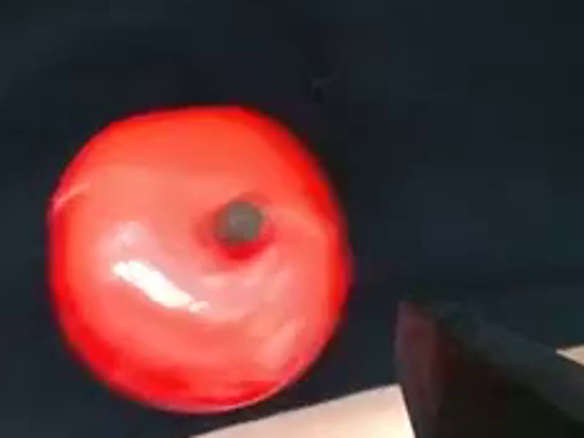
(1) Estimate how far from the lens point 495,364 is.
(A) 89 mm
(B) 187 mm
Solution: A
(2) Less than 100 mm from the camera: is that where point 18,172 is?
(A) Yes
(B) No
Solution: B
(3) Say how much deeper point 316,411 sits than point 60,267.
(A) 156 mm
(B) 80 mm
Solution: B
(4) What depth would a depth sensor at the camera report for point 438,123?
(A) 92 mm
(B) 298 mm
(C) 166 mm
Solution: C
(5) Does point 388,220 or point 436,329 sit farther from the camera?
(A) point 388,220
(B) point 436,329
Solution: A
(6) Tell me how far it is between point 495,364 and point 316,411.
(A) 145 mm
(B) 240 mm
(C) 88 mm
Solution: A
